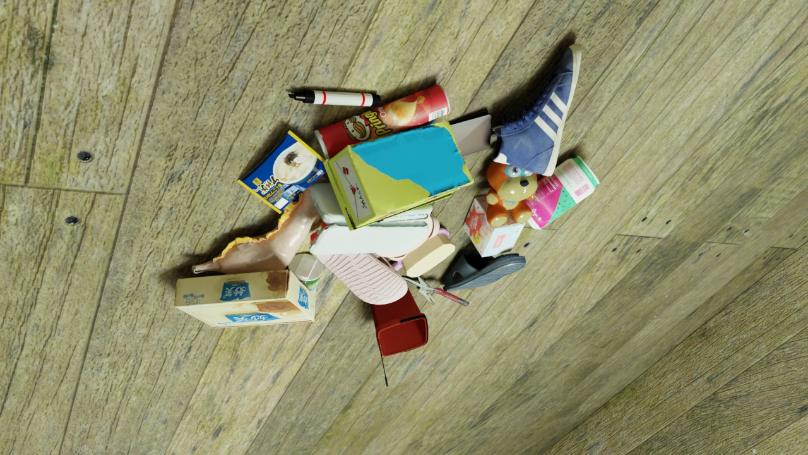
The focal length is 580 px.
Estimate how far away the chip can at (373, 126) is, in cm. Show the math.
Edge pixels: (319, 145), (447, 97)
Real size across the line of sight ≈ 21.7 cm
Size in pixels = sqrt((447 - 319)^2 + (145 - 97)^2) = 137 px
Distance = focal length * real size / size in pixels = 580 * 21.7 / 137 = 91.9 cm
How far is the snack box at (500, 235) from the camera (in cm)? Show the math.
Edge pixels: (466, 214), (513, 247)
Real size across the line of sight ≈ 12.1 cm
Size in pixels = sqrt((513 - 466)^2 + (247 - 214)^2) = 57 px
Distance = focal length * real size / size in pixels = 580 * 12.1 / 57 = 123.1 cm
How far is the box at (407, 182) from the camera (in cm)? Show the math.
Edge pixels: (335, 193), (459, 149)
Real size across the line of sight ≈ 21.1 cm
Size in pixels = sqrt((459 - 335)^2 + (193 - 149)^2) = 132 px
Distance = focal length * real size / size in pixels = 580 * 21.1 / 132 = 92.7 cm
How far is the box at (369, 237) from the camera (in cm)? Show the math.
Edge pixels: (316, 208), (431, 211)
Real size across the line of sight ≈ 19.7 cm
Size in pixels = sqrt((431 - 316)^2 + (211 - 208)^2) = 115 px
Distance = focal length * real size / size in pixels = 580 * 19.7 / 115 = 99.4 cm
